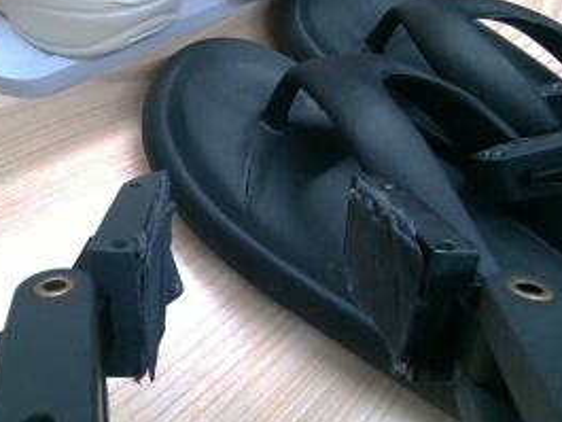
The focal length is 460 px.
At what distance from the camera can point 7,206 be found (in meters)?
0.170

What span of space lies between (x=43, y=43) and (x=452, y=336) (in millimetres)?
198

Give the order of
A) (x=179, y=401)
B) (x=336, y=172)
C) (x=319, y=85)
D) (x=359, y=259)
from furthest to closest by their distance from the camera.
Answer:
1. (x=336, y=172)
2. (x=319, y=85)
3. (x=179, y=401)
4. (x=359, y=259)

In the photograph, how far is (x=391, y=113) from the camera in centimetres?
17.8

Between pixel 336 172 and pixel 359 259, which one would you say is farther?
pixel 336 172

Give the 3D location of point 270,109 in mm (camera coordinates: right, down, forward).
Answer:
(-5, -46, 206)

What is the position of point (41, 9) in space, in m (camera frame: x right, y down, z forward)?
(-0.100, -0.085, 0.177)

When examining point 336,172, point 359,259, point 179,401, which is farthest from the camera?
point 336,172

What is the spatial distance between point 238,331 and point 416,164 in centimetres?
9.2

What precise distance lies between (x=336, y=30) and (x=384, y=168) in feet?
0.372

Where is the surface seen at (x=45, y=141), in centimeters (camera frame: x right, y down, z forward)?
(-10.3, -3.1, 18.9)

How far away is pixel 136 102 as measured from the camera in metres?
0.214

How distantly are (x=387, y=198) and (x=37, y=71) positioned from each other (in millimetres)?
170

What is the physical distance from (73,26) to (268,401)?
171 mm

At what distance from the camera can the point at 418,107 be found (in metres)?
0.212

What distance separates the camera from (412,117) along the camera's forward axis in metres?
0.214

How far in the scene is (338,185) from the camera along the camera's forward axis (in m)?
0.211

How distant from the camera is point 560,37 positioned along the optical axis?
24.9 centimetres

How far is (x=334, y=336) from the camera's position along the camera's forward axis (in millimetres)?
184

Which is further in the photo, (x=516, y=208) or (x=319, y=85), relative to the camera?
(x=516, y=208)

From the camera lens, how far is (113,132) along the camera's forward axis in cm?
20.2

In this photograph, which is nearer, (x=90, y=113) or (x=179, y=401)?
(x=179, y=401)

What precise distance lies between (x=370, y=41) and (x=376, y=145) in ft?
0.341
